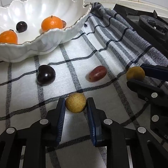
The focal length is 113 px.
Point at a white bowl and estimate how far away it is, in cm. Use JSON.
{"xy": [26, 50], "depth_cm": 13.7}
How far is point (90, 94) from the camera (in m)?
0.151
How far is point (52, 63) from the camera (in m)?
0.185
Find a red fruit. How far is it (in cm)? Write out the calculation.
Position in the image: (97, 73)
Edge pixels: (88, 81), (105, 67)
Apparent size = sqrt((105 - 88)**2 + (81 - 67)**2) = 22 px
Actual size ~ 3.3 cm
Distance from the camera = focal length * actual size / apparent size = 113 * 3.3 / 22 = 16.9 cm
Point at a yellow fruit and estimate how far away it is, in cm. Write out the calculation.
Position in the image: (76, 103)
Edge pixels: (75, 92), (75, 113)
Apparent size = 113 - 92 = 21 px
Actual size ~ 2.2 cm
Distance from the camera = focal length * actual size / apparent size = 113 * 2.2 / 21 = 11.8 cm
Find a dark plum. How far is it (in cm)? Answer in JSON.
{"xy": [46, 75], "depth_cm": 14.7}
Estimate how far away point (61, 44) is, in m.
0.221
